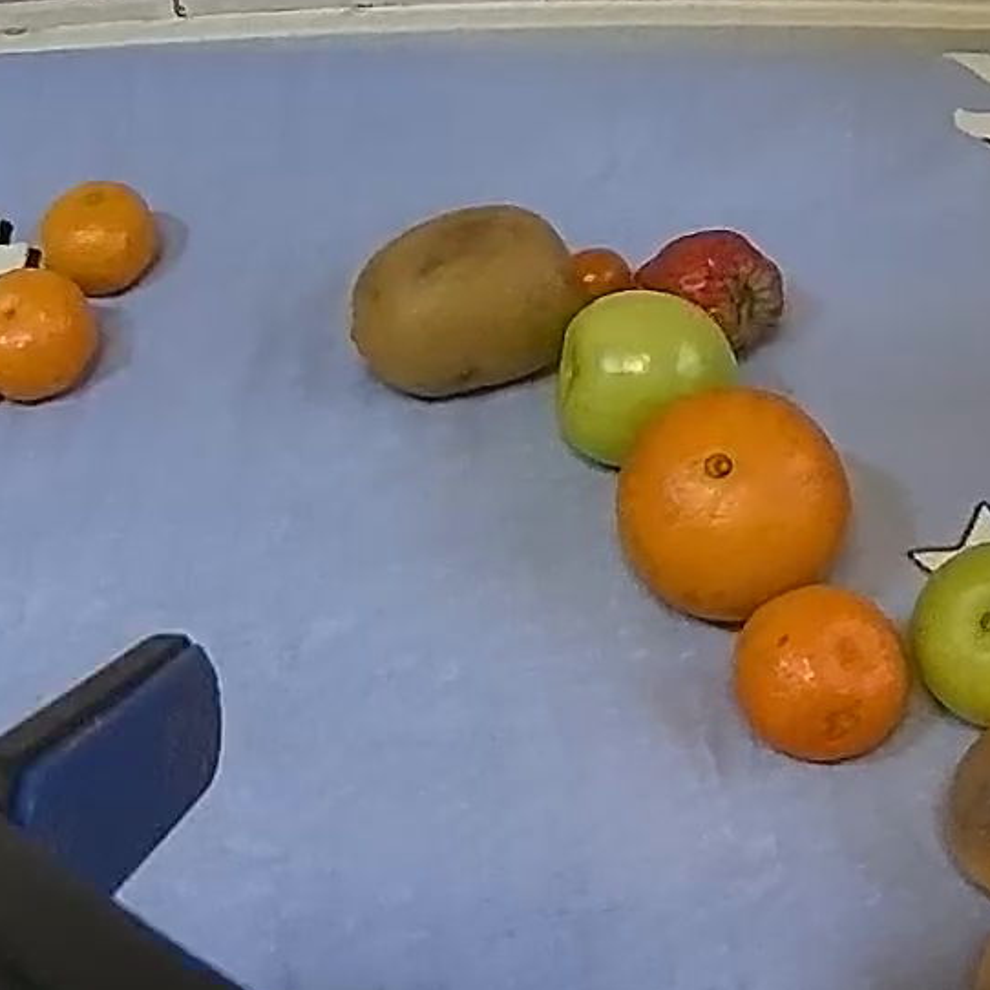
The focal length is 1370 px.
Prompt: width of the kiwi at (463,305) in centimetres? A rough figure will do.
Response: ~7 centimeters

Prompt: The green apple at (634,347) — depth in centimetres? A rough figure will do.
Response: ~38 centimeters

